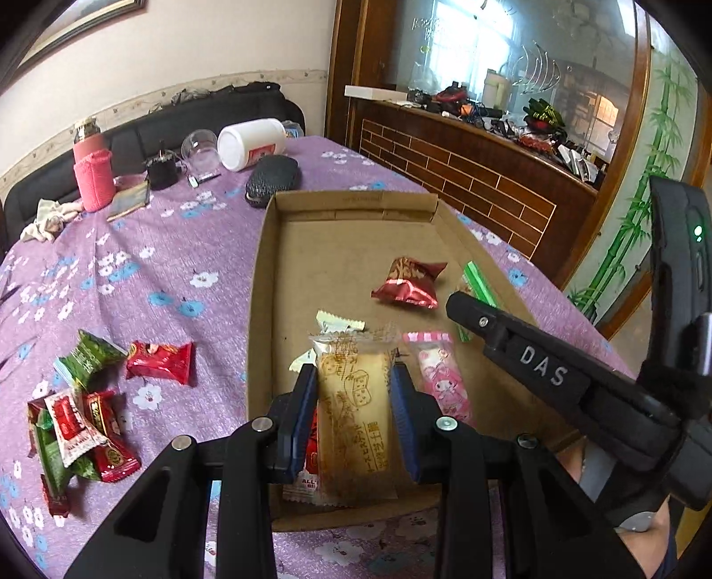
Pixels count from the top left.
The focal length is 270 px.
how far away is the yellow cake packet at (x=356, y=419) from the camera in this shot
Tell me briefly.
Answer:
Roughly 11.7 centimeters from the viewpoint.
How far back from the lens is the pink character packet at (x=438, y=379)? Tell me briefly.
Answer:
Roughly 16.1 centimeters from the viewpoint.
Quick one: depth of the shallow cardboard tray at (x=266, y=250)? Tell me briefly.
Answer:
23.1 centimeters, roughly.
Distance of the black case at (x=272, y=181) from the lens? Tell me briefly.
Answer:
I'd estimate 32.1 centimeters.
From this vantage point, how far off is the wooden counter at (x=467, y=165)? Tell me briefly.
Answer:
79.6 centimeters or so.
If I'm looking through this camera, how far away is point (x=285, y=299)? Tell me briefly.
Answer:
That's 22.4 centimeters.
